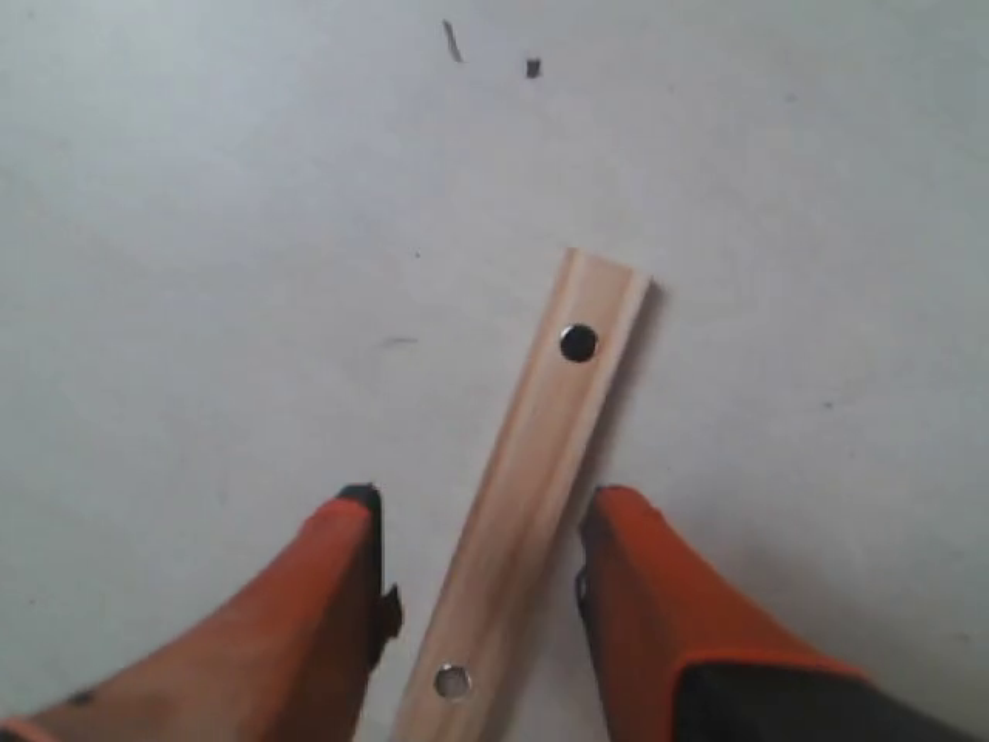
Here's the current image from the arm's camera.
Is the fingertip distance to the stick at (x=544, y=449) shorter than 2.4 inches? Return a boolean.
true
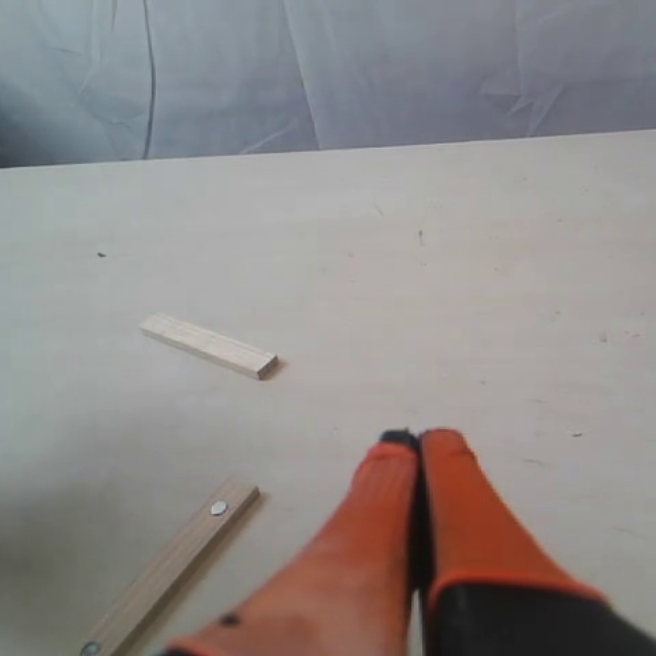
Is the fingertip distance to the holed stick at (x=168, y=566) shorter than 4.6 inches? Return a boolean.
false
